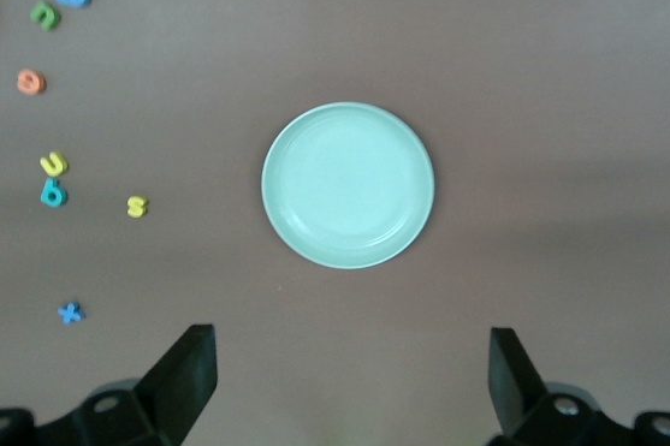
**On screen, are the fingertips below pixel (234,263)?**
Yes.

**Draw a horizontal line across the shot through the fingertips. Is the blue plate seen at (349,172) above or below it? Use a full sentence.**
The blue plate seen at (349,172) appears above the fingertips in the shot.

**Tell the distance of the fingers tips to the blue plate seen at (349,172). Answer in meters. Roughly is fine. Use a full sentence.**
Measured from the fingertips, the blue plate seen at (349,172) is 0.40 m away.

